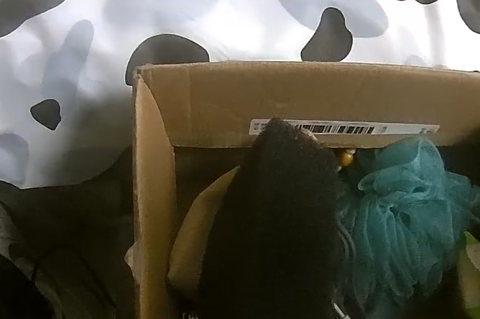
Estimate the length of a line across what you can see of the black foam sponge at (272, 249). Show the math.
Actual span ≈ 6.3 cm
Edges: (207, 245), (337, 253)
Span in the image = √((337 - 207)² + (253 - 245)²) = 130 px
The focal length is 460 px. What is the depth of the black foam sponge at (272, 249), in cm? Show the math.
Distance from the camera = focal length × actual span / span in the image = 460 × 6.3 / 130 = 22.3 cm
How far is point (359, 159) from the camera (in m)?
0.309
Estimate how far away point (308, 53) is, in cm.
27.2
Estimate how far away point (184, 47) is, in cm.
26.0
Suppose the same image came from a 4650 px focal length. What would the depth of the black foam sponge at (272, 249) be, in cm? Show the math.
Distance from the camera = focal length × actual span / span in the image = 4650 × 6.3 / 130 = 225.3 cm
